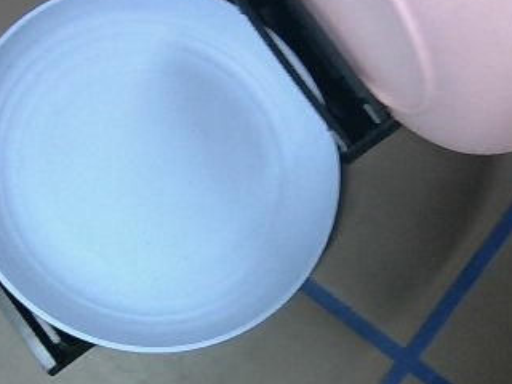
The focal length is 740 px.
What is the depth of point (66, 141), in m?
0.386
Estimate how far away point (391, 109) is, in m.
0.326
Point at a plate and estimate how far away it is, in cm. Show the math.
Location: (148, 172)
Edge pixels: (23, 18), (255, 324)
Apparent size = √((255 - 23)² + (324 - 18)²) = 384 px
Real size ≈ 18.8 cm
Depth = focal length × real size / apparent size = 740 × 18.8 / 384 = 36.2 cm
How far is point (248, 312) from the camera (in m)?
0.368
